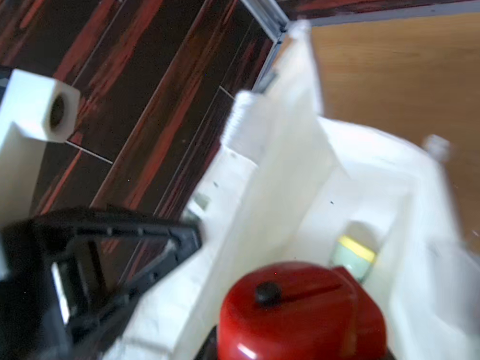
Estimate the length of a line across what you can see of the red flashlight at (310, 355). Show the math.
True size ≈ 3.9 cm
Edge pixels: (217, 355), (383, 355)
Size in pixels = 383 − 217 = 166 px
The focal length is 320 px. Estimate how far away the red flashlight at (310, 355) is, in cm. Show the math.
Distance = focal length × true size / size in pixels = 320 × 3.9 / 166 = 7.5 cm
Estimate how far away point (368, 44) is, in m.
0.54
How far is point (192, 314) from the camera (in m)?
0.19
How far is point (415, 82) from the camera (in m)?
0.46
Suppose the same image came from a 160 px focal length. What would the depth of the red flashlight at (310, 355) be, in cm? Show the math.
Distance = focal length × true size / size in pixels = 160 × 3.9 / 166 = 3.8 cm
